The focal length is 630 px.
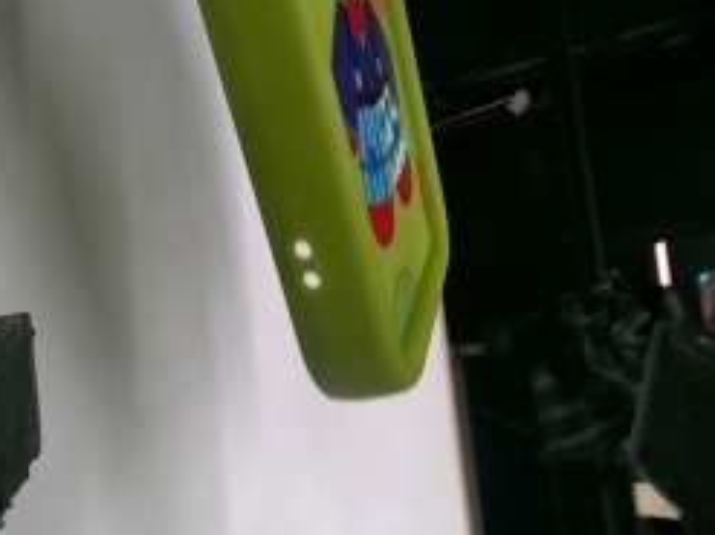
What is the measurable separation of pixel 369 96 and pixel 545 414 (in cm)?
107.1

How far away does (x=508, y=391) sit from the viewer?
1.220m

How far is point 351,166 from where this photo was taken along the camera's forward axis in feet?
0.283

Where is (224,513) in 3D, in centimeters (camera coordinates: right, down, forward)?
(-3.9, 7.3, 17.9)

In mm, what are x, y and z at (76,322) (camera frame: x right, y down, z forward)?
(-64, 13, 137)

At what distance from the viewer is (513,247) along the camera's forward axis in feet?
4.703

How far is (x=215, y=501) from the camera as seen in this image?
0.176 meters

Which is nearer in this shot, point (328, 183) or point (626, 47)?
point (328, 183)

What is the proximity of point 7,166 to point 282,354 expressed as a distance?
0.406ft

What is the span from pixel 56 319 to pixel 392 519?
0.222 m

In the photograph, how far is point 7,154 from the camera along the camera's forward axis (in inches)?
4.95

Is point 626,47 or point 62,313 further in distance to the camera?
point 626,47

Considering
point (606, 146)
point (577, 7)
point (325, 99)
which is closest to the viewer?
point (325, 99)

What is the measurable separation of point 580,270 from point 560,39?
394 mm

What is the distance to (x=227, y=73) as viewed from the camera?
0.081 m

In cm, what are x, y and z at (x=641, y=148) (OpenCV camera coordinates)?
(56.4, -23.8, 136.3)

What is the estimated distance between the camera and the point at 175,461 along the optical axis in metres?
0.161

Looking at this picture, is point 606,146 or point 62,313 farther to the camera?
point 606,146

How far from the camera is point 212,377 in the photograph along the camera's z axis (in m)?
0.183

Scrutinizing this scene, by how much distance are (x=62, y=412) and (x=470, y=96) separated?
5.207ft

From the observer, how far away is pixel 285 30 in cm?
7.9

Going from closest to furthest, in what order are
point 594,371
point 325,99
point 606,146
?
point 325,99 → point 594,371 → point 606,146

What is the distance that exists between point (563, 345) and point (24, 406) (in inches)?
42.66
